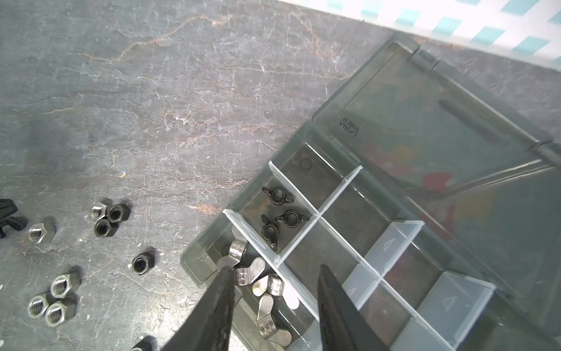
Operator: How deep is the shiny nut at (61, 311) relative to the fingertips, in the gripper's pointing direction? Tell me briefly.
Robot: 7.0 cm or so.
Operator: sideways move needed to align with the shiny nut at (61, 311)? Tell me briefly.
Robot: Estimate: 24.9 cm to the left.
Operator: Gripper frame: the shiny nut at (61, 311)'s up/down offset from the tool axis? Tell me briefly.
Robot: About 15.0 cm down.
